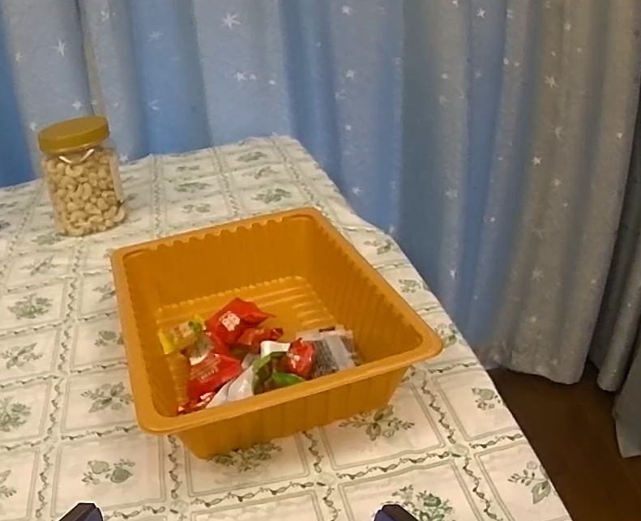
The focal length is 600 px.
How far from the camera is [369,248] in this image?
67.8 centimetres

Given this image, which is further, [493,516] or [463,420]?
[463,420]

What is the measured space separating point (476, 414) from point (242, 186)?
513mm

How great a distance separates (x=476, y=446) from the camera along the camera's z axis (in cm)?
41.7

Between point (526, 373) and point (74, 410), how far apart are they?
4.620 feet

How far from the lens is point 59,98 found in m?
0.930

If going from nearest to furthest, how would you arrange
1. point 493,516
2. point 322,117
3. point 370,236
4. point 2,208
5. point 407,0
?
point 493,516 < point 370,236 < point 2,208 < point 407,0 < point 322,117

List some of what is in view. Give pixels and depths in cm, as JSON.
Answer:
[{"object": "orange plastic tray", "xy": [411, 325], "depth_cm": 44.6}]

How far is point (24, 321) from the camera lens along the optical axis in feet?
1.918

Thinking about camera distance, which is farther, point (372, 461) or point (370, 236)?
point (370, 236)

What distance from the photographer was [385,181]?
1252 millimetres

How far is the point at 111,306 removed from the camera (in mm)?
599

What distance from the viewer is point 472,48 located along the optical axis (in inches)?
42.29

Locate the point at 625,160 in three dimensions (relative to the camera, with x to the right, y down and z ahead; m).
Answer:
(0.694, -0.252, 1.254)

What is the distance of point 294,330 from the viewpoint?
0.552m

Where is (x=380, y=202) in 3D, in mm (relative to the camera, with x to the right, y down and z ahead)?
(127, -122, 1275)

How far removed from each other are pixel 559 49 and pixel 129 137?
911mm

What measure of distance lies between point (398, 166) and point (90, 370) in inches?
34.10
